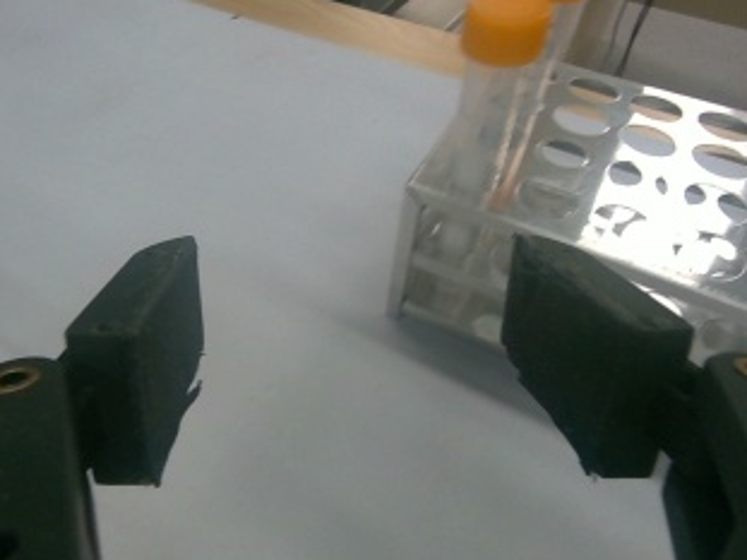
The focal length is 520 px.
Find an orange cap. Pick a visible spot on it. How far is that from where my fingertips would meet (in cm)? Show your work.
Where the fingertips would meet: at (357, 309), depth ≈ 11.2 cm
Orange cap: at (491, 49), depth ≈ 12.7 cm
Forward = object depth − fingertip depth = 12.7 − 11.2 = 1.5 cm
Right of the fingertips ≈ 3.4 cm
Down from the fingertips ≈ -6.3 cm
Total distance = √(forward² + right² + down²) = √(1.5² + 3.4² + (-6.3)²) = 7.3 cm
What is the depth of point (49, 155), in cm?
29.1
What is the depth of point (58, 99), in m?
0.326
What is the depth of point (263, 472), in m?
0.181
